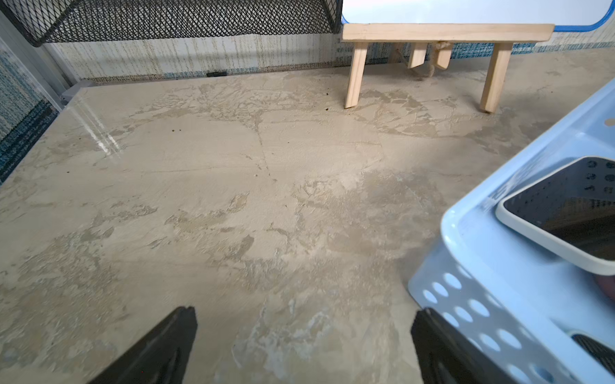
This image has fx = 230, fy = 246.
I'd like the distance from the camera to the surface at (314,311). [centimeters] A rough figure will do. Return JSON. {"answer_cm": 16}
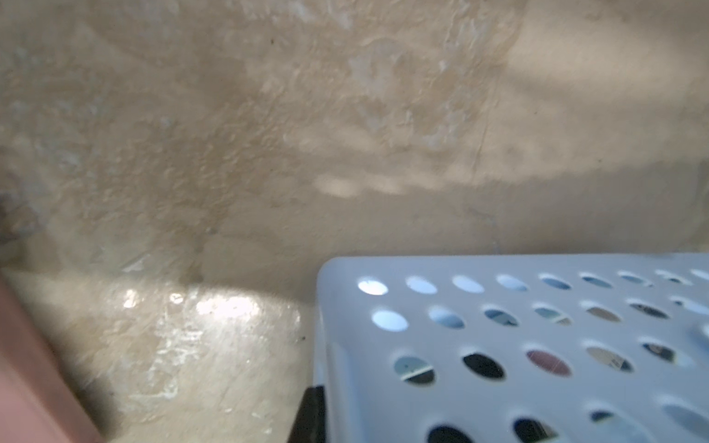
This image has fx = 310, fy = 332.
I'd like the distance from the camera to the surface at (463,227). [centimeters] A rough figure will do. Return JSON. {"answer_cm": 12}
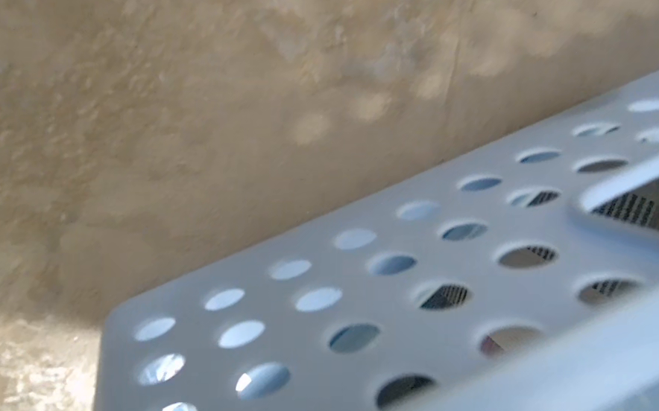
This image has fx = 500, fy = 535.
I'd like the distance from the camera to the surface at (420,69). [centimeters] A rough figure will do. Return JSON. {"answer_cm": 13}
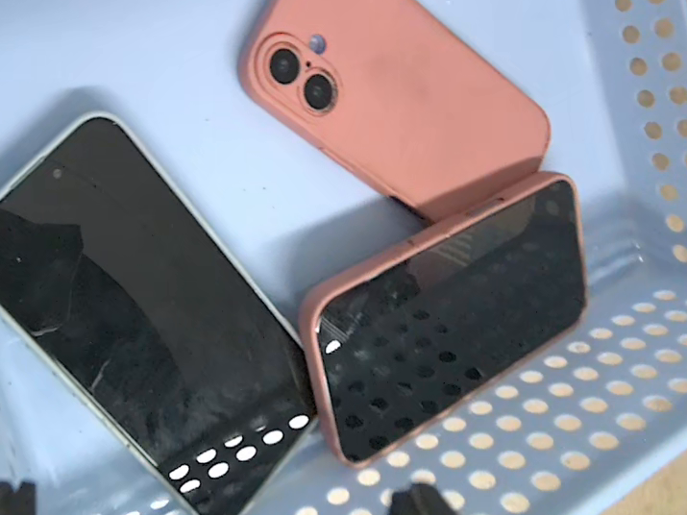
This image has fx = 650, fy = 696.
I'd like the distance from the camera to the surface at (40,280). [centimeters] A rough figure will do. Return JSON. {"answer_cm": 21}
